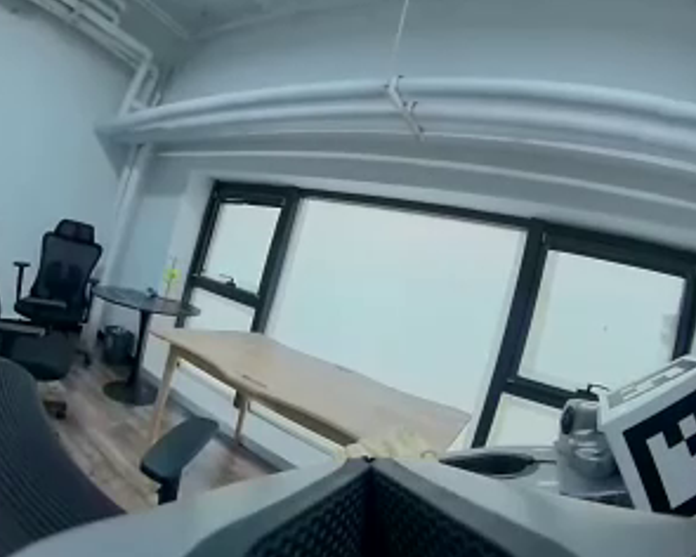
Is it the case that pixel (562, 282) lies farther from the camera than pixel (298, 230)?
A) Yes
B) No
B
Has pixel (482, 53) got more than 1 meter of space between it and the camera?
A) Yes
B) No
A
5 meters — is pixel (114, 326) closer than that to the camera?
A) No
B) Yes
B
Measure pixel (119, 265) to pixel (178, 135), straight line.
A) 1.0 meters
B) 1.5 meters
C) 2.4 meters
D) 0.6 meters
B
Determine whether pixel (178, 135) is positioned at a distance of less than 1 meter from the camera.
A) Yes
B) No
B
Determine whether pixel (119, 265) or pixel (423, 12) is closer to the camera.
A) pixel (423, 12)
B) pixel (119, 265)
A
